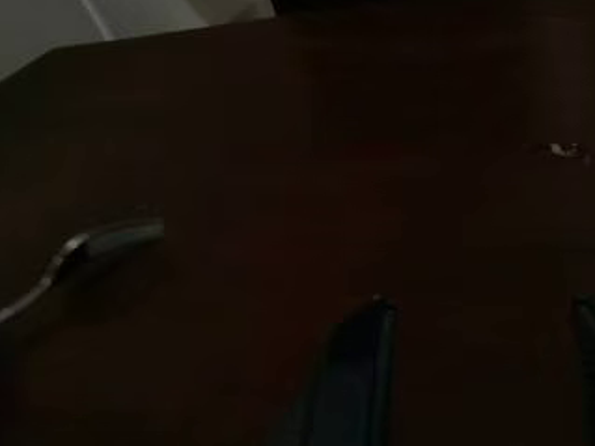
I wonder if pixel (32, 308) is further away from the camera than pixel (213, 413). Write 1 for yes and 0 for no.
1

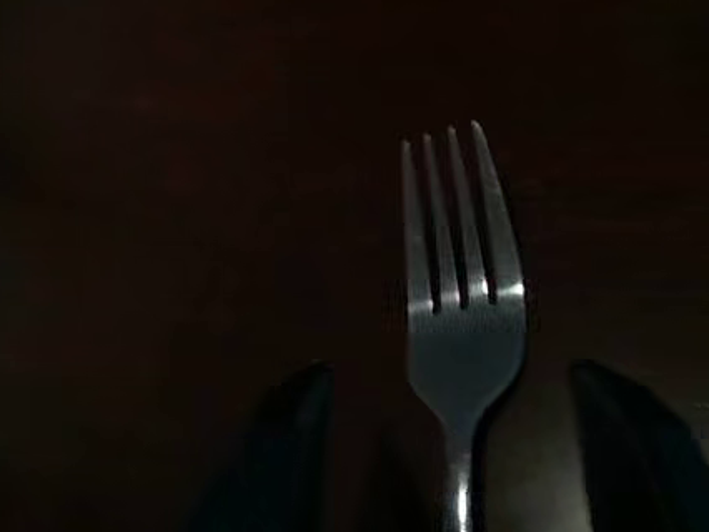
I wonder if pixel (352, 118) is further away from the camera than the fork near (458, 325). Write 1 for yes and 0 for no.
1

